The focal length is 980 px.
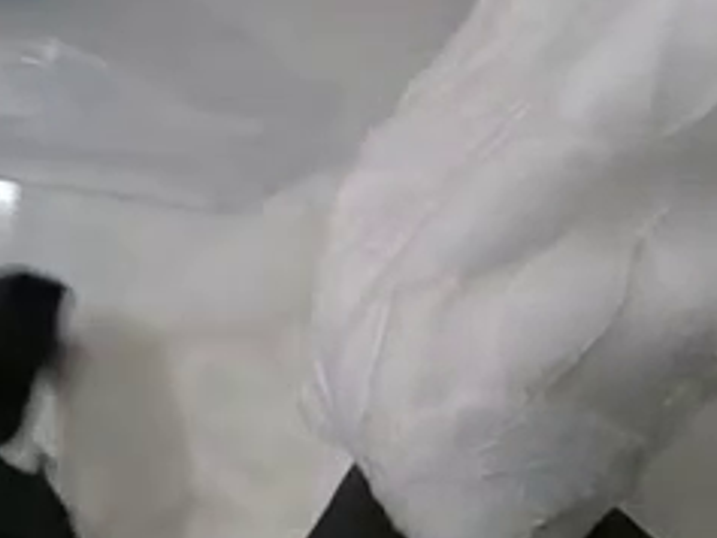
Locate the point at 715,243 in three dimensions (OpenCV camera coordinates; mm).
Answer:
(28, -2, 78)

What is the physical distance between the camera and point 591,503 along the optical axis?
0.08 meters

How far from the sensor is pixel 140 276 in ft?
1.24

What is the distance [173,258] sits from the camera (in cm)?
36.9

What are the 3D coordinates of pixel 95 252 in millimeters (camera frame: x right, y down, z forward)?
(-108, -6, 401)

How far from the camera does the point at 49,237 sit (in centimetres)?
42.3

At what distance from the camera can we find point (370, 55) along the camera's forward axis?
1.108 ft

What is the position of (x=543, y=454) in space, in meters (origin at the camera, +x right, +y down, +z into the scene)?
(0.015, 0.015, 0.077)

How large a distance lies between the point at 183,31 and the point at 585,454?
1.176 feet

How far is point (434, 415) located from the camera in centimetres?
8.1

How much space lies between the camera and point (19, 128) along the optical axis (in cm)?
46.2

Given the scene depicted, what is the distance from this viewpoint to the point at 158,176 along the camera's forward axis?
390 millimetres

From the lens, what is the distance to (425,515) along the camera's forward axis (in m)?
0.08
